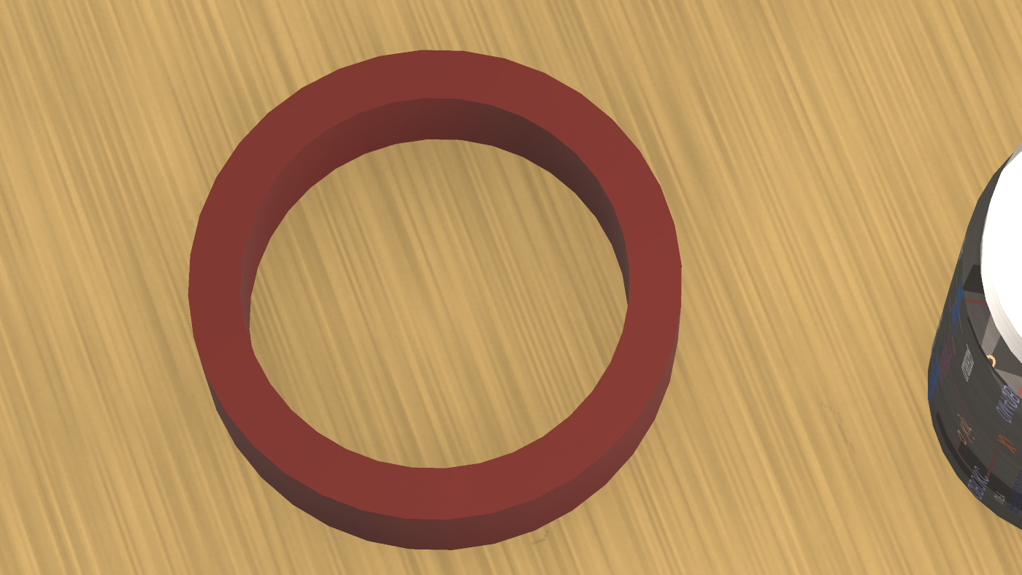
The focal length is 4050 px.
Say the depth of pixel (181, 79). (in mm) Roughly is fine. Leave out the unit. Answer: 829
Determine whether pixel (329, 516) is located at a distance greater than 400 mm from the camera. Answer: Yep
Find the distance between pixel (564, 109) and the camera. (in mm) Roughly is fine. Leave out the unit. Answer: 800
Give me the depth of pixel (421, 471). (in mm) Roughly is fine. Leave out the unit. Answer: 778
depth of pixel (408, 471)
(in mm) Roughly is fine. Leave out the unit. Answer: 778
